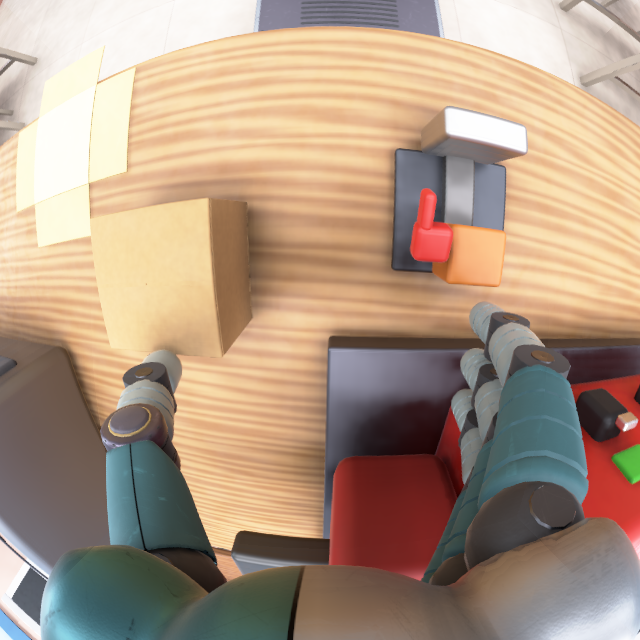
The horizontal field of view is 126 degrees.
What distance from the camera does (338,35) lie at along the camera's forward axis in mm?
178

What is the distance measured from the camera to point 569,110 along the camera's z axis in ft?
0.572

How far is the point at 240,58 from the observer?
19.0cm

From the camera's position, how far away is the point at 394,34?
0.173 m

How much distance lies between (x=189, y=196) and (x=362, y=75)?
0.197 m

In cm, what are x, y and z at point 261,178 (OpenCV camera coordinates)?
(-5.2, -12.6, 23.4)

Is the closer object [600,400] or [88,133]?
[600,400]

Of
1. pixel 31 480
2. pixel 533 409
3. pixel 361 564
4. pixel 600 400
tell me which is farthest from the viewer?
pixel 31 480

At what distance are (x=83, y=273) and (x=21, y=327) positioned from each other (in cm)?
24.0

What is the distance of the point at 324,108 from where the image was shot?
0.684 feet

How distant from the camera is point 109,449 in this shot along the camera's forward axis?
0.099m

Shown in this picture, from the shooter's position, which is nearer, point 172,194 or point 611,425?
point 611,425

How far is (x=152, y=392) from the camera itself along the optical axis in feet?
0.466

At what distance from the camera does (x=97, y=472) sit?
0.333 metres

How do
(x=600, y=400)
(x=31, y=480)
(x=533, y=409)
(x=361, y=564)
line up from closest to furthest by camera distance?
1. (x=533, y=409)
2. (x=361, y=564)
3. (x=600, y=400)
4. (x=31, y=480)

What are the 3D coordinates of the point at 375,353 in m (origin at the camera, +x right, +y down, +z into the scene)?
(0.049, 0.030, 0.253)

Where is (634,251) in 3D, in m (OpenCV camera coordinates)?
(0.422, -0.092, 0.217)

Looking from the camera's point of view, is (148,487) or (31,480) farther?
(31,480)

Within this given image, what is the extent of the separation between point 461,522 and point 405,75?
31.6 cm

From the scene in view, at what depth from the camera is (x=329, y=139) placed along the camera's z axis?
0.219 metres

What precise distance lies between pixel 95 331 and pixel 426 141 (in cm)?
42.3

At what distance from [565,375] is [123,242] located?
270 millimetres

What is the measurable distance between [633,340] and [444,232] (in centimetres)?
39.9
